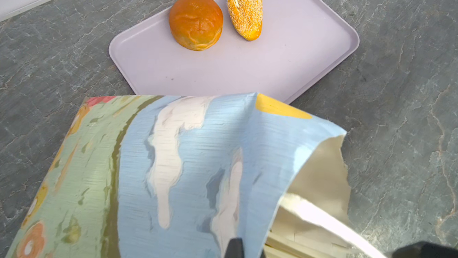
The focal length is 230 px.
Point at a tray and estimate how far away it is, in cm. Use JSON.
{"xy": [299, 66], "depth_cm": 40.8}
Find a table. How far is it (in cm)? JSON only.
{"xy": [442, 77], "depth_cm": 42.4}
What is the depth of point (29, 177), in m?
0.316
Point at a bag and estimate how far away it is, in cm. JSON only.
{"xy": [156, 202], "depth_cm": 15.6}
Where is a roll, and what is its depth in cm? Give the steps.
Position in the image: (245, 9)
Endpoints: (228, 11), (262, 10)
Span in the image = √((262 − 228)² + (11 − 10)²) = 34 px
Real span ≈ 5.7 cm
Depth = focal length × real span / span in the image = 230 × 5.7 / 34 = 38.6 cm
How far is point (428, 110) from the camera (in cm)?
39.6
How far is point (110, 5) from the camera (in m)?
0.438
